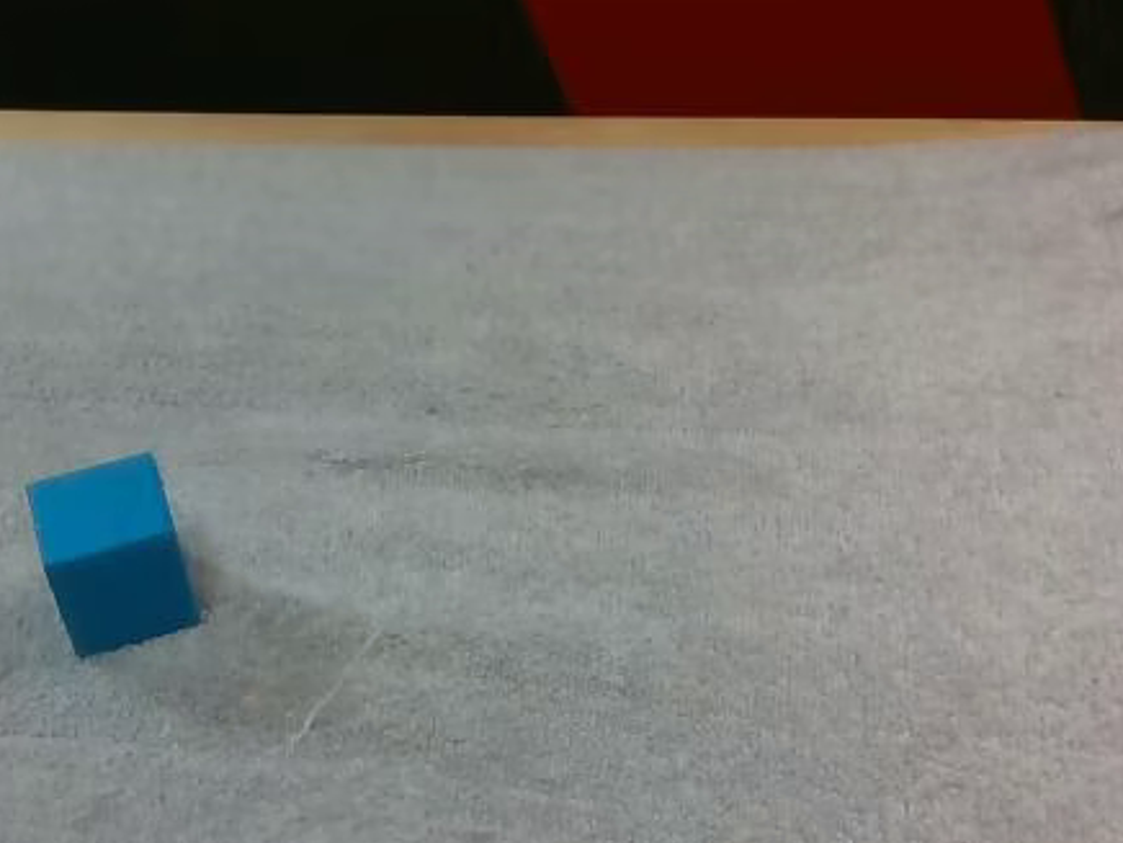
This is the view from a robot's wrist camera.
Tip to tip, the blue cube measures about 5.6 cm.
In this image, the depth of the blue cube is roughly 46.1 cm.
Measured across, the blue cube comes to 3.9 cm.
